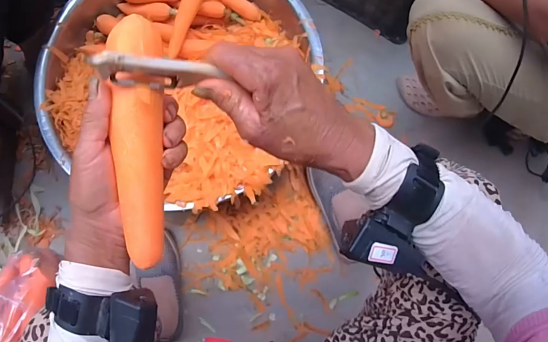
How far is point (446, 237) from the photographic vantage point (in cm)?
26.5

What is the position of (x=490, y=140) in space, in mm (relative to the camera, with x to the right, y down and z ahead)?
(585, -87, 851)

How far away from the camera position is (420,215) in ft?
0.876

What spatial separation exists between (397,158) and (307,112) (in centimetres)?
7.7

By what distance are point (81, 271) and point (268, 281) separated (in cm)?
51.6

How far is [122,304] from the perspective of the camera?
0.756ft

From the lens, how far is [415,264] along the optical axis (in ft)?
0.916

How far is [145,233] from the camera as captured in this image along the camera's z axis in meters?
0.248

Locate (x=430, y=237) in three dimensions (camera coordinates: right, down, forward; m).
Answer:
(0.128, 0.051, 0.272)

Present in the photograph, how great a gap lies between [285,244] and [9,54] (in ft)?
2.791

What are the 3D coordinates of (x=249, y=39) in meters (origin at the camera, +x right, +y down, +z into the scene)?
(-0.043, -0.276, 0.733)

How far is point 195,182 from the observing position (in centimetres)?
58.6

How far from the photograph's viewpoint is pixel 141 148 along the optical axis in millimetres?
243

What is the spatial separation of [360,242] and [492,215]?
118 millimetres

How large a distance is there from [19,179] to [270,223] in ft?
1.889

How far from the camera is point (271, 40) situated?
27.91 inches

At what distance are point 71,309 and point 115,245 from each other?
64 mm

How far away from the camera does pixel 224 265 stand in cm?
71.6
